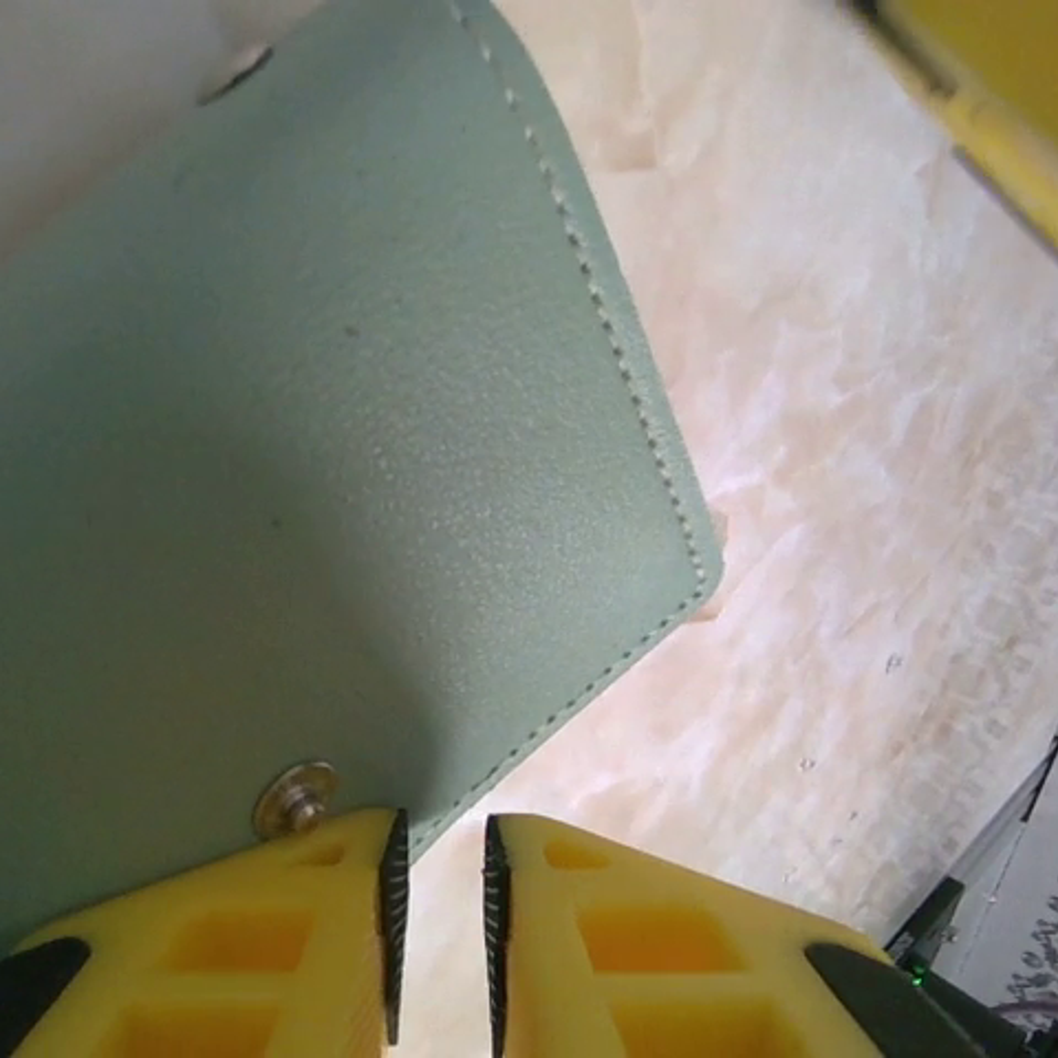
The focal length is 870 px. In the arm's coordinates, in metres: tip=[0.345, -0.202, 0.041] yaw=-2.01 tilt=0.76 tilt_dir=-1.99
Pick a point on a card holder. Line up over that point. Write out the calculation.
Card holder: pixel (234, 505)
Where the gripper would land: (421, 832)
Gap right in the picture ≈ -0.016 m
Gap up in the picture ≈ 0.042 m
Picture right, in the arm's axes = (cos(yaw), sin(yaw)) = (cos(-2.01), sin(-2.01)) = (-0.425, -0.905)
Picture up, in the arm's axes = (-sin(yaw), cos(yaw)) = (0.905, -0.425)
Move = gap right × picture right + gap up × picture up = -0.016 × (-0.425, -0.905) + 0.042 × (0.905, -0.425) = (0.045, -0.003) m
Target = tip + move = (0.345, -0.202) + (0.045, -0.003) = (0.390, -0.205) m
Length of the move = √(0.045² + (-0.003)²) = 0.045 m
Already lined up (within 0.02 m)? 0.045 ≥ 0.02, so no
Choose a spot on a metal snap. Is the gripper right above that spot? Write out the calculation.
Metal snap: pixel (296, 794)
Where the gripper would land: (421, 832)
Gap right in the picture ≈ -0.014 m
Gap up in the picture ≈ 0.012 m
Picture right, in the arm's axes = (cos(yaw), sin(yaw)) = (cos(-2.01), sin(-2.01)) = (-0.425, -0.905)
Picture up, in the arm's axes = (-sin(yaw), cos(yaw)) = (0.905, -0.425)
Move = gap right × picture right + gap up × picture up = -0.014 × (-0.425, -0.905) + 0.012 × (0.905, -0.425) = (0.017, 0.008) m
Target = tip + move = (0.345, -0.202) + (0.017, 0.008) = (0.362, -0.194) m
Length of the move = √(0.017² + 0.008²) = 0.019 m
Lined up (within 0.02 m)? 0.019 < 0.02, so yes
